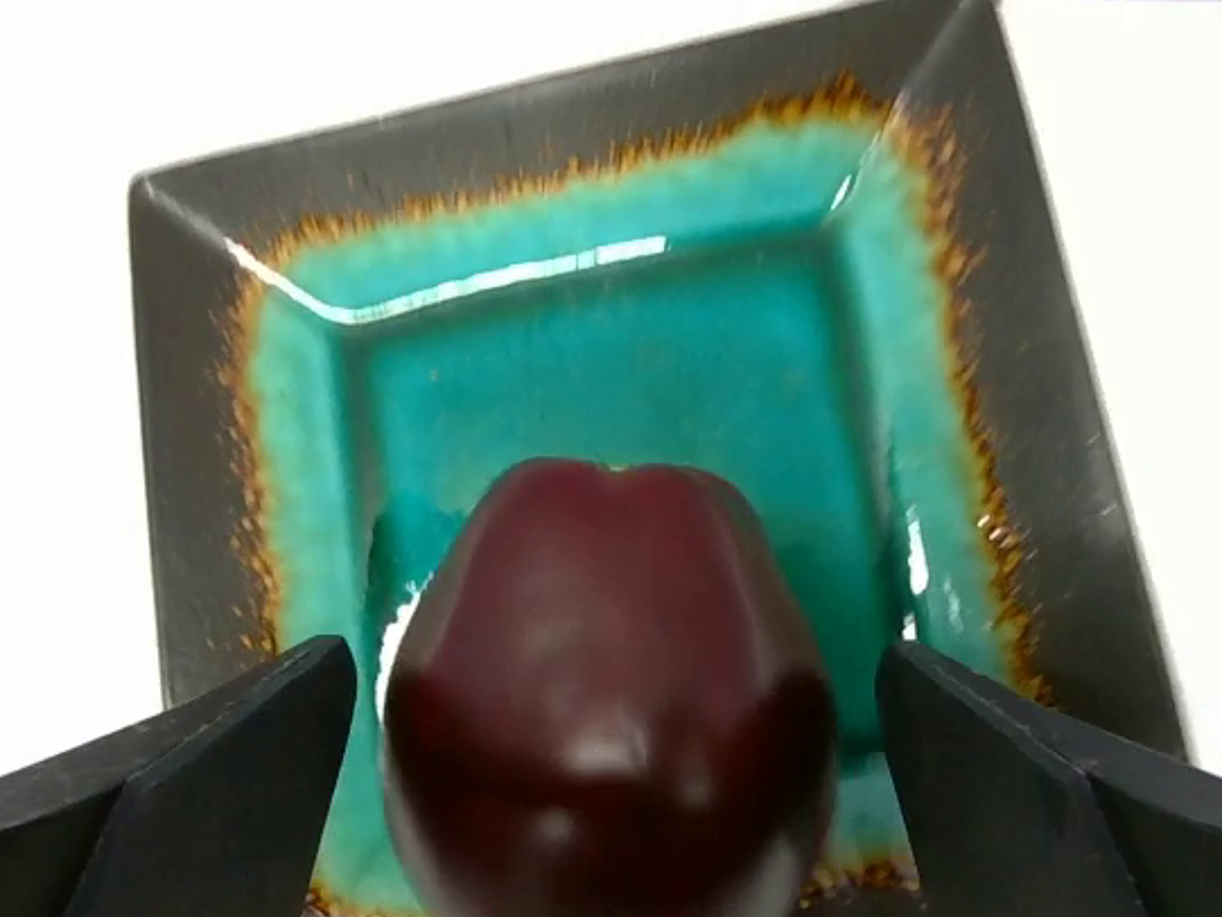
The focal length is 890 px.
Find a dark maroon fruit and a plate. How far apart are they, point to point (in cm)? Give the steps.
Dark maroon fruit: pixel (606, 762), depth: about 11.8 cm
Plate: pixel (190, 448), depth: about 20.0 cm
Difference in the image plane: about 10.6 cm
Depth difference = 20.0 - 11.8 = 8.2 cm
Straight-line distance = sqrt(difference in the image plane^2 + depth difference^2) = sqrt(10.6^2 + 8.2^2) = 13.4 cm
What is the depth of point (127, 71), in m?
0.237
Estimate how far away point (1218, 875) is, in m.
0.064
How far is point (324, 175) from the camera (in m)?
0.203
